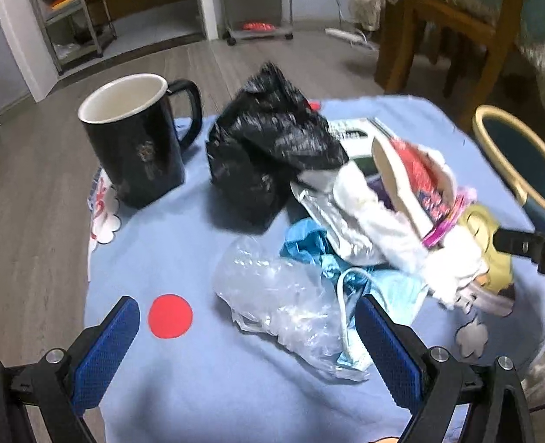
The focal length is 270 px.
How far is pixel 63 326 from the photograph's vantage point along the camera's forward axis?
389 mm

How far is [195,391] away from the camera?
0.16 m

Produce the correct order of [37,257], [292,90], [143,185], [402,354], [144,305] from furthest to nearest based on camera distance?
[37,257] > [292,90] > [143,185] > [144,305] > [402,354]

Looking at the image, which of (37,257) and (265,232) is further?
(37,257)

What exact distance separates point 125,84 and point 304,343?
0.27 metres

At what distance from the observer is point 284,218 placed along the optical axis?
0.811 ft

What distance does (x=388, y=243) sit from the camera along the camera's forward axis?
19.7 centimetres

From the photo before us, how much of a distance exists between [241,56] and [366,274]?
1164 millimetres

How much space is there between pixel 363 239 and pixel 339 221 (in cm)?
2.4

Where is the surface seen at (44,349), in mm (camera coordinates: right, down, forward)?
(-460, 264, 354)

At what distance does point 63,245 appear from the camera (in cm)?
49.6

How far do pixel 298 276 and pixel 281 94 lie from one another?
173mm

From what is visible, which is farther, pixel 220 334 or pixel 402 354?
pixel 220 334

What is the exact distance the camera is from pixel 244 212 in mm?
223

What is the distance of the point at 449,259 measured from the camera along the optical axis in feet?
0.73

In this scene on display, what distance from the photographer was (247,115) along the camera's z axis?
225mm

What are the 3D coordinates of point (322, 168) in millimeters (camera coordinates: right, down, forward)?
(43, -45, 227)

